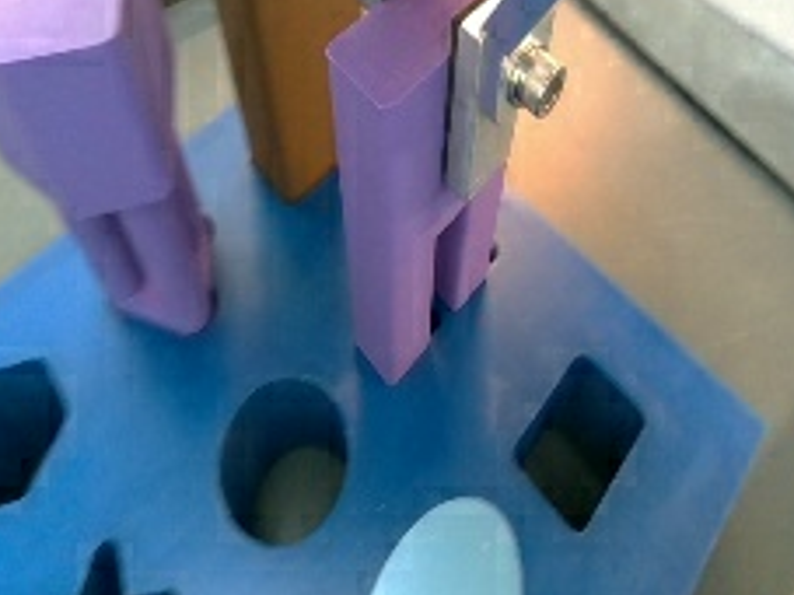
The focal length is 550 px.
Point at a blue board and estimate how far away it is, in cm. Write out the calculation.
Location: (134, 463)
Edge pixels: (61, 399), (732, 399)
Size in pixels = 732 - 61 = 671 px
Physical size ≈ 23.5 cm
Depth = focal length × physical size / size in pixels = 550 × 23.5 / 671 = 19.3 cm
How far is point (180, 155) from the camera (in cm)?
18.1
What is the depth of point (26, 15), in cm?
12.3
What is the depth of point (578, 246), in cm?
28.1
